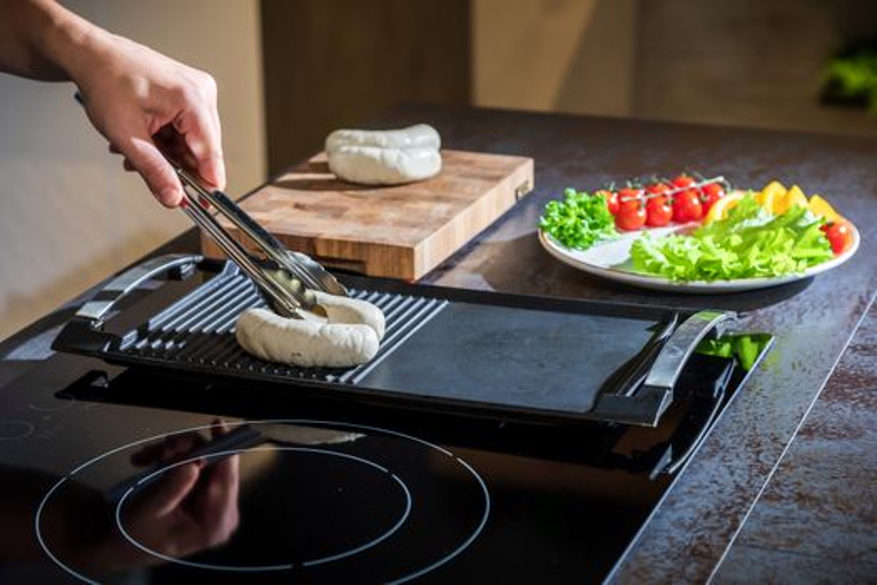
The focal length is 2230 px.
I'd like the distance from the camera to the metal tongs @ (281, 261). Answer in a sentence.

The z-distance from the camera to the metal tongs @ (281, 261) is 168.3 centimetres.

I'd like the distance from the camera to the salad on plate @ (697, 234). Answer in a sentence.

The z-distance from the camera to the salad on plate @ (697, 234) is 194.2 centimetres.

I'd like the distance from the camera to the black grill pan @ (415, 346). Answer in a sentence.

The z-distance from the camera to the black grill pan @ (415, 346) is 165.6 centimetres.

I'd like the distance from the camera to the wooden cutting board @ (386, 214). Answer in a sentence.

The z-distance from the camera to the wooden cutting board @ (386, 214) is 196.4 centimetres.

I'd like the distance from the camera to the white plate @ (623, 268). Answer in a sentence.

The z-distance from the camera to the white plate @ (623, 268) is 190.5 centimetres.

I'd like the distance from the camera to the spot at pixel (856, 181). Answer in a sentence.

The z-distance from the camera to the spot at pixel (856, 181) is 218.3 centimetres.

